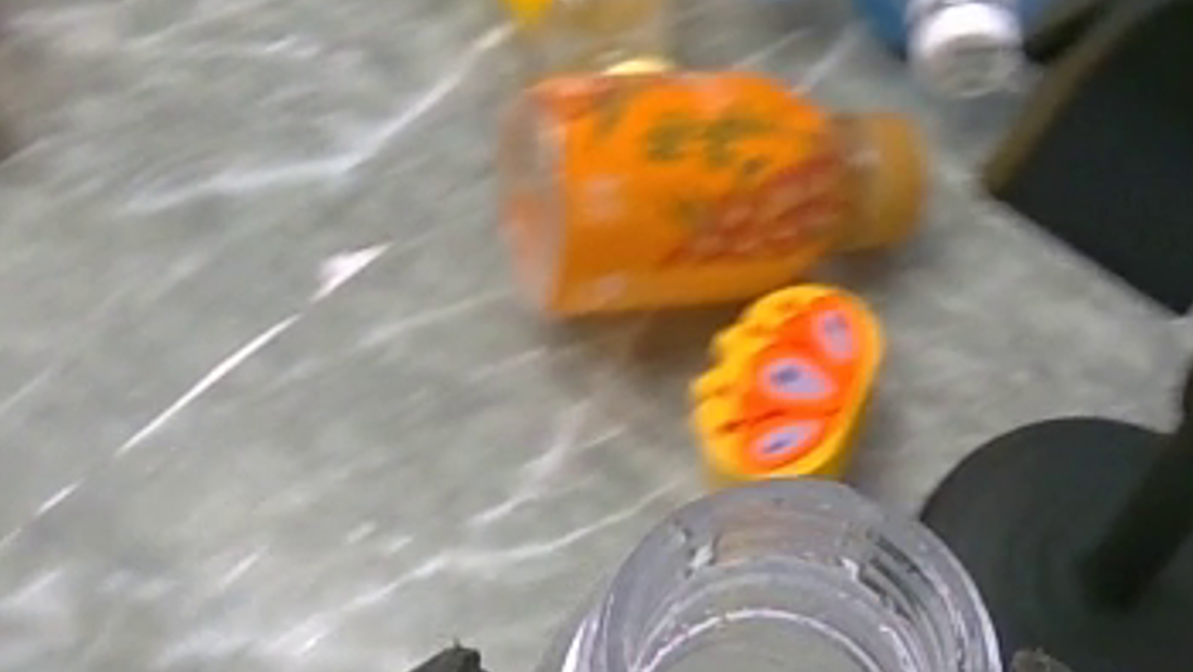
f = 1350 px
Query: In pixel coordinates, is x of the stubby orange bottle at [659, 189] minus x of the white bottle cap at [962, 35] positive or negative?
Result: negative
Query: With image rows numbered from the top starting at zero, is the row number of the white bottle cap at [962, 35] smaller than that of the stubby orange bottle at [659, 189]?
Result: yes
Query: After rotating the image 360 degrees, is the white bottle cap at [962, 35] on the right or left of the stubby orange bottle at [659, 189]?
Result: right
